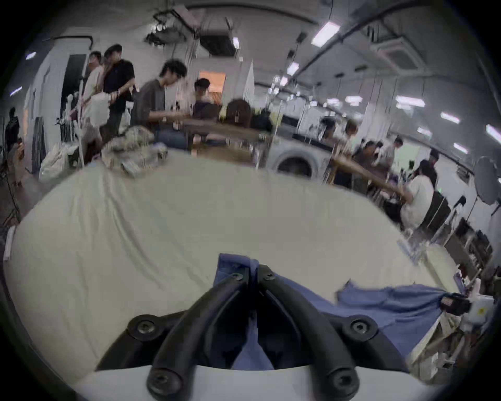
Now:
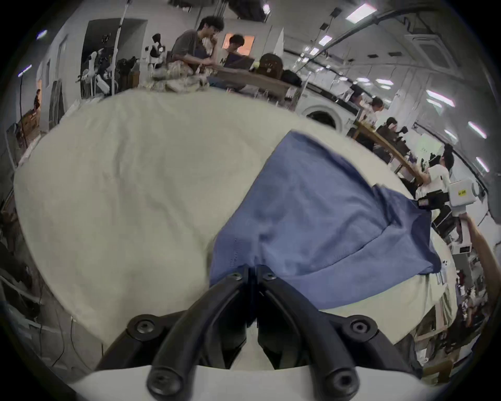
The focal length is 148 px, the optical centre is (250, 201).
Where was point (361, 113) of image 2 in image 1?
[336, 149]
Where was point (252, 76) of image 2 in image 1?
[220, 128]
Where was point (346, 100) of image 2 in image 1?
[319, 138]
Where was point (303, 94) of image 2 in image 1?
[274, 140]
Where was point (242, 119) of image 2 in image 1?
[199, 229]
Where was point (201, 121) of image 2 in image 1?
[153, 253]
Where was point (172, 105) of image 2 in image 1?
[125, 213]
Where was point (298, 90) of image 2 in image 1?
[268, 137]
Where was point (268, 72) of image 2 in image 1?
[236, 121]
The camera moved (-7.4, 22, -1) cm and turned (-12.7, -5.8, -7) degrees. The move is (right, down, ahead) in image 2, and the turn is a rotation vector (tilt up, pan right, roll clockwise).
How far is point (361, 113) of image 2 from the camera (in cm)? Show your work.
In image 1: (336, 149)
Lens distortion: too large to triangulate
Depth by eye ≈ 101.9 cm
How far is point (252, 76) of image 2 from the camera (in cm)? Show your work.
In image 1: (220, 128)
Lens distortion: too large to triangulate
Depth by eye ≈ 103.5 cm
